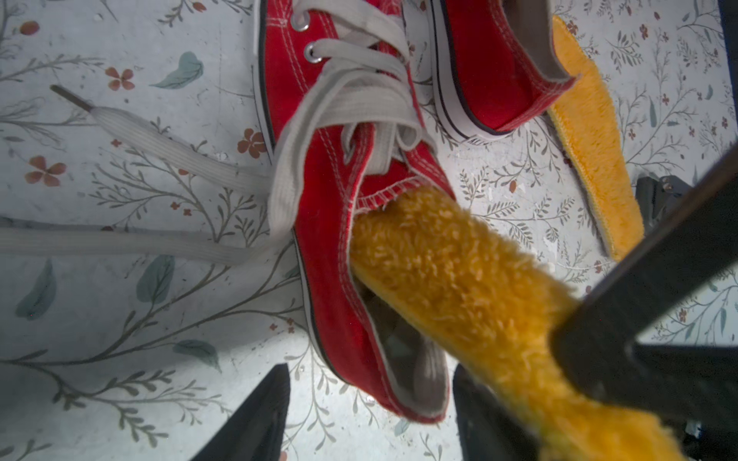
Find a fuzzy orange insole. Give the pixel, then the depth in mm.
(450, 275), 79 mm
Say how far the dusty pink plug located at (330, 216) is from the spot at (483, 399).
I don't see the dusty pink plug anywhere in the frame.
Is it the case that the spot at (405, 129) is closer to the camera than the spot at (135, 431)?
Yes
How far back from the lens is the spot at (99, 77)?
Roughly 130 mm
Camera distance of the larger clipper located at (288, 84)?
I'd need a view that shows the larger clipper, and this one doesn't.
